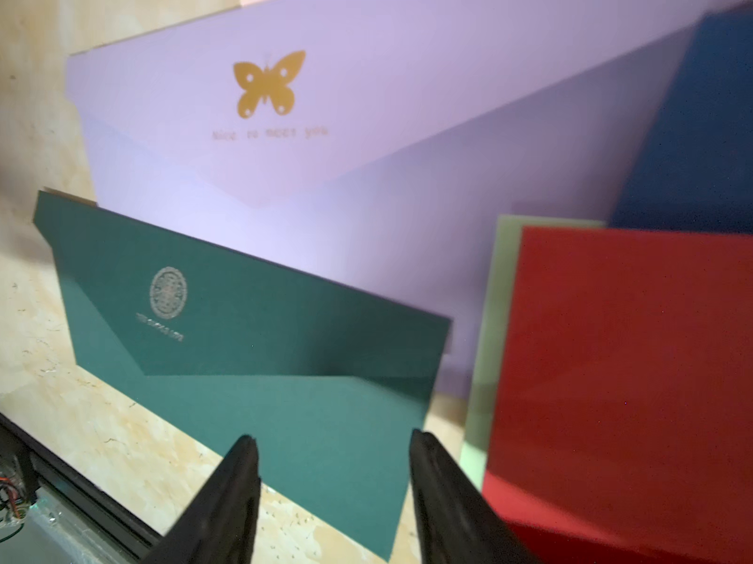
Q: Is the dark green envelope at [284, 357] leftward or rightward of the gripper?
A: Left, I think.
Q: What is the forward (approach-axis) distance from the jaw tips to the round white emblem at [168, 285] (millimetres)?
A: About 70 millimetres along the axis.
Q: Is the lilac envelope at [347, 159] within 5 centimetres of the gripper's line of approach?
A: no
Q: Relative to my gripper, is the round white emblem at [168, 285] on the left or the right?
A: The answer is left.
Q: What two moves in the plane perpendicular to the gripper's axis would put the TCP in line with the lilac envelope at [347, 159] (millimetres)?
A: Move the gripper 3 millimetres right and 73 millimetres up.
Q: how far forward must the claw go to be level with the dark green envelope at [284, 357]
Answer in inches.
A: 1.6 inches forward.
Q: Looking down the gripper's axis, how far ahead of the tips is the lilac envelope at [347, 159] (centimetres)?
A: 4.0 centimetres more.
